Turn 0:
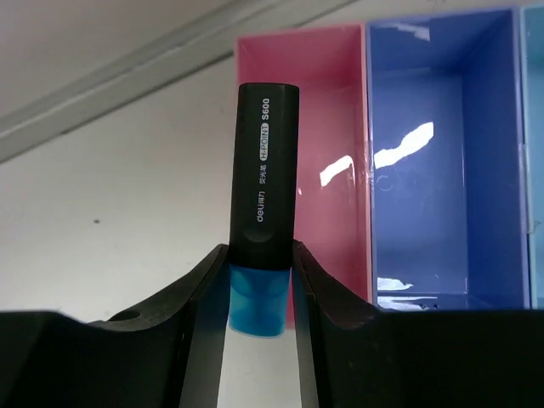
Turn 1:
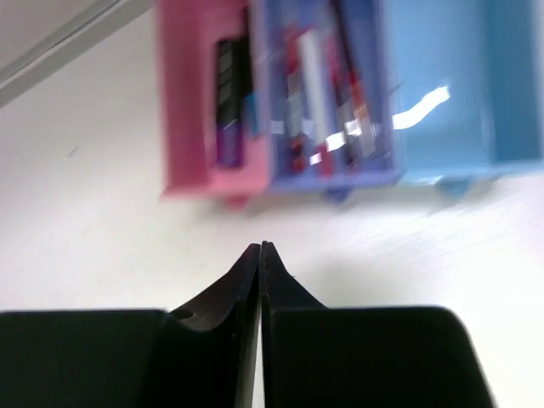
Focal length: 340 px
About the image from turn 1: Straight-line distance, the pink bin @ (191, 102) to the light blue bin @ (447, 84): 0.188 meters.
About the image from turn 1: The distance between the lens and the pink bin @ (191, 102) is 0.259 meters.
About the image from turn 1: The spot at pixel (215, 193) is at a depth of 0.213 meters.
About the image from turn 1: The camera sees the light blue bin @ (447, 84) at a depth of 0.235 meters.
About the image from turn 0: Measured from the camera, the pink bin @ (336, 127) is 0.245 meters away.
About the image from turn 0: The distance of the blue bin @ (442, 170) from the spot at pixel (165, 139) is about 0.213 meters.
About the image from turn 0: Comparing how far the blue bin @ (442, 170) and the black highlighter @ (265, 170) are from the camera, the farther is the blue bin.
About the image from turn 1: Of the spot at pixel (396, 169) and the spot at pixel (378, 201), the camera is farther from the spot at pixel (378, 201).
